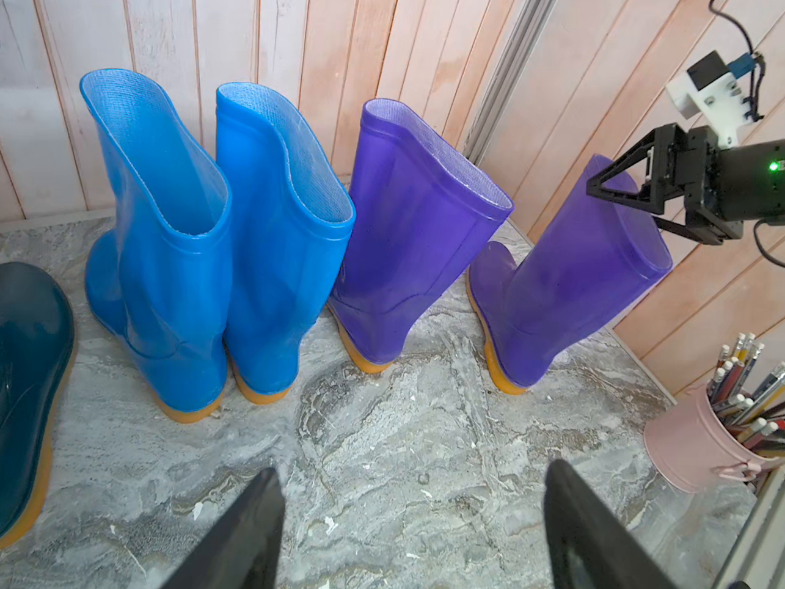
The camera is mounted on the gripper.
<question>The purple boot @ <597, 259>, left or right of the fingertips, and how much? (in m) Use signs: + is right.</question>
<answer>0.182</answer>
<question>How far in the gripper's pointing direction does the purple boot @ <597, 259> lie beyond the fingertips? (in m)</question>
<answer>0.295</answer>
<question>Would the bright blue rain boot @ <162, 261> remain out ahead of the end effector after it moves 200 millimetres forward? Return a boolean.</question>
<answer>false</answer>
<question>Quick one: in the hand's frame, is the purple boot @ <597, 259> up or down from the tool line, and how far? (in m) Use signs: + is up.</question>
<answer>-0.106</answer>
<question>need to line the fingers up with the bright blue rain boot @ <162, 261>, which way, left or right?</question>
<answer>left</answer>
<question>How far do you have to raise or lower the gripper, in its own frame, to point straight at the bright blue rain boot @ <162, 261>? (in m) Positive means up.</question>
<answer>-0.033</answer>
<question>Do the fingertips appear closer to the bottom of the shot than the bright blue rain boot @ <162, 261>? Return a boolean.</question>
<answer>true</answer>
